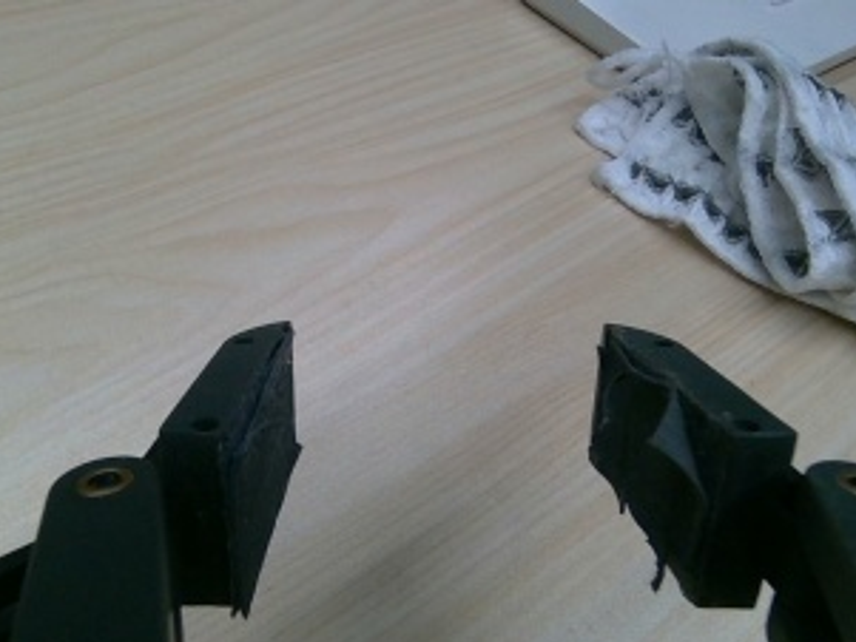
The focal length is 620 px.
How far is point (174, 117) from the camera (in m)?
0.212
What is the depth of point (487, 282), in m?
0.183
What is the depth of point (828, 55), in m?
0.270
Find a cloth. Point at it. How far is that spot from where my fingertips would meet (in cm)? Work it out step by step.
Where the fingertips would meet: pixel (447, 382), depth ~ 11.4 cm
Cloth: pixel (840, 205), depth ~ 17.3 cm
Forward = object depth - fingertip depth = 17.3 - 11.4 = 5.9 cm
Right of the fingertips ~ 11.6 cm
Down from the fingertips ~ -4.6 cm
Distance = sqrt(forward**2 + right**2 + down**2) = sqrt(5.9**2 + 11.6**2 + (-4.6)**2) = 13.8 cm
